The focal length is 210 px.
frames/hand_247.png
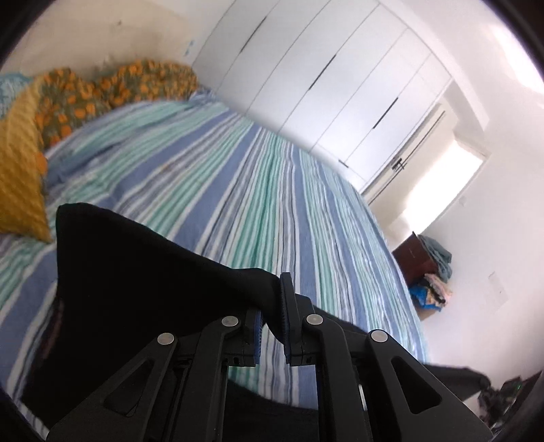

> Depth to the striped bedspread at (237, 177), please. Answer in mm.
703 mm.
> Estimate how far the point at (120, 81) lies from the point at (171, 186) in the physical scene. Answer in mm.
545 mm.
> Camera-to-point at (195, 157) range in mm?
634 mm.
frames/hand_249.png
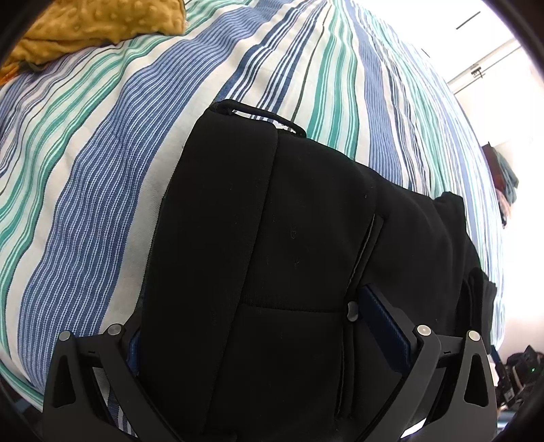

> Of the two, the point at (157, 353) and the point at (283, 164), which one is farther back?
The point at (283, 164).
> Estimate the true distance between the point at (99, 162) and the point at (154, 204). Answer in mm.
42 mm.
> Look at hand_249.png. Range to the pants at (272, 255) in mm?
82 mm.
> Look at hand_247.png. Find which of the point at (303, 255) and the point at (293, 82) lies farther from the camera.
The point at (293, 82).
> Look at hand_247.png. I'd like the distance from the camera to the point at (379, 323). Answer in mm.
563 mm.
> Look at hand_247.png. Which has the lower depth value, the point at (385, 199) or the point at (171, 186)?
The point at (171, 186).
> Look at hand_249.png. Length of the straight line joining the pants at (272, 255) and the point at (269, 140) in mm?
48 mm.
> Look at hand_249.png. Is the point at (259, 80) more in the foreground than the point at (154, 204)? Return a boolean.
False
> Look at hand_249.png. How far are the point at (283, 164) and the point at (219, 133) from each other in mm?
30 mm.
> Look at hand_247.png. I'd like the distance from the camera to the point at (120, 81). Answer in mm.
489 mm.
